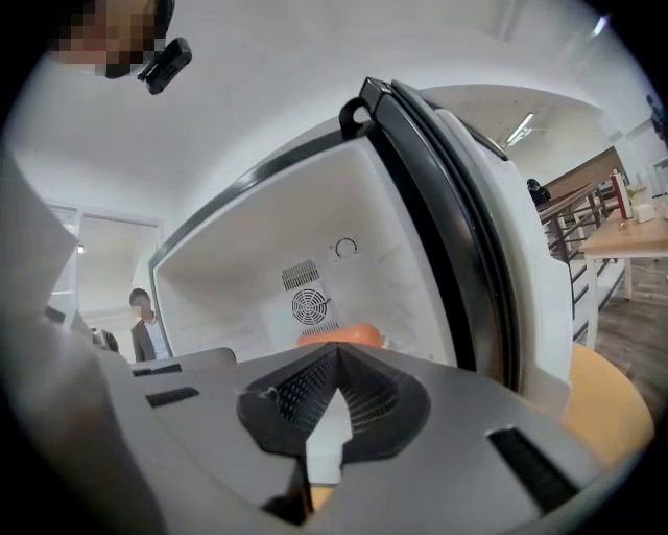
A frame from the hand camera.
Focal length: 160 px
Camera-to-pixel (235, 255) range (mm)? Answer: 249
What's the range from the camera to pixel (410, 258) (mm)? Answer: 127
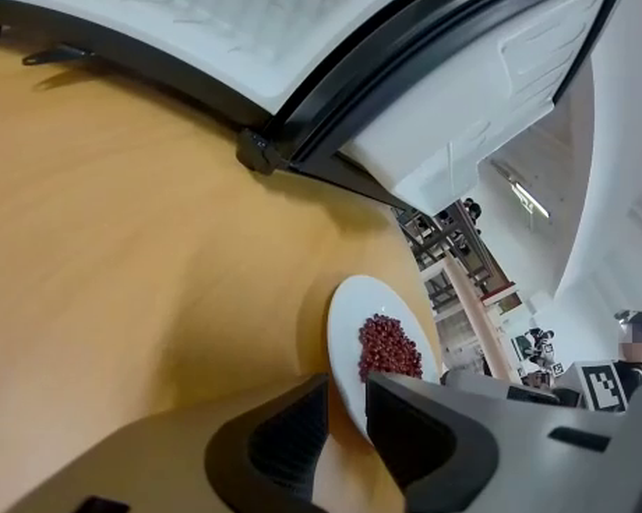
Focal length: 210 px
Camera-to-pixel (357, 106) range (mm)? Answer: 125
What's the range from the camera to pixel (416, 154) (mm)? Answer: 138
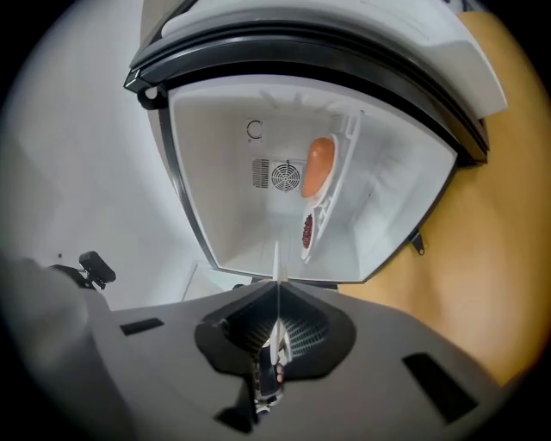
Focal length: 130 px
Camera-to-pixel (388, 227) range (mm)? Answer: 247
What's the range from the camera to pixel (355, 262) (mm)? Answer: 347
